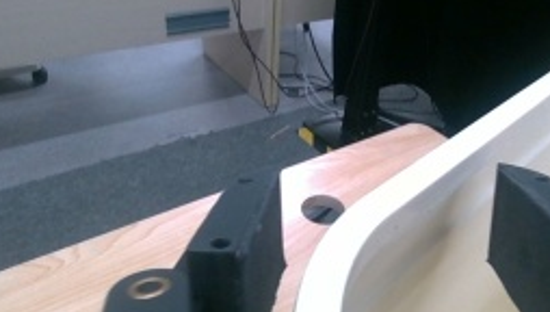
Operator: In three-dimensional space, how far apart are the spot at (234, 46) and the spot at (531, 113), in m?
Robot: 1.78 m
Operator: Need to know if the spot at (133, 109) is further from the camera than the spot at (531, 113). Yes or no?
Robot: yes
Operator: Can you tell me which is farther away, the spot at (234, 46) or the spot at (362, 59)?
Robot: the spot at (234, 46)
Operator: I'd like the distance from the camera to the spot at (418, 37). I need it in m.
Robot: 1.49 m
